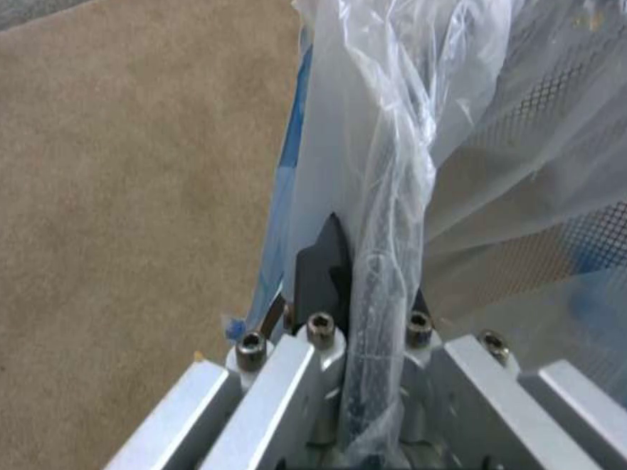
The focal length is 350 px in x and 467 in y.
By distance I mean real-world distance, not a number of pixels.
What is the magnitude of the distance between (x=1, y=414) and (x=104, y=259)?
0.176m

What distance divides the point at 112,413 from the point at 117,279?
0.140 meters

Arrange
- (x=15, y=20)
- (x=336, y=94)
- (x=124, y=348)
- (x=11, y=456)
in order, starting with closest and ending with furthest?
(x=336, y=94), (x=11, y=456), (x=124, y=348), (x=15, y=20)

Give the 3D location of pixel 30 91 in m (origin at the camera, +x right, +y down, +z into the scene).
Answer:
(-0.455, -0.173, 0.560)

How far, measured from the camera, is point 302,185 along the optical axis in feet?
0.498

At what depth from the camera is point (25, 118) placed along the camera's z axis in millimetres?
538

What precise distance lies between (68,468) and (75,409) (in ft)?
0.162

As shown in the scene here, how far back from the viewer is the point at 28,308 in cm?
43.7

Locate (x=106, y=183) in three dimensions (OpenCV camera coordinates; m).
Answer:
(-0.325, -0.061, 0.546)

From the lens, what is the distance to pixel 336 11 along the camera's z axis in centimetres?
12.0

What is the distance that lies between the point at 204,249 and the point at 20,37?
419 millimetres

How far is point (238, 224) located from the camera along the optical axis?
0.611 m

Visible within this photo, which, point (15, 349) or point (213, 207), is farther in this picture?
point (213, 207)

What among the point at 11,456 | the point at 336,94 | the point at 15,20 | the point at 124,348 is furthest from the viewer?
the point at 15,20

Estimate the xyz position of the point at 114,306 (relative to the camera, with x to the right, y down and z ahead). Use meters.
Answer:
(-0.275, 0.075, 0.477)

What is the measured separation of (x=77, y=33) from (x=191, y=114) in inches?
9.01

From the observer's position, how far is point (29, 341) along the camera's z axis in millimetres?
424

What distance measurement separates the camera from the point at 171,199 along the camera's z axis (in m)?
0.580

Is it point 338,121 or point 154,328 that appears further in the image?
point 154,328

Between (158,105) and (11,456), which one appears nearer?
(11,456)

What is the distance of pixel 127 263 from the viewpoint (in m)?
0.509

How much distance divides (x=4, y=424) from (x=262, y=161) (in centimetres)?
47.8

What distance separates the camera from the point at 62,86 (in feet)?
1.924
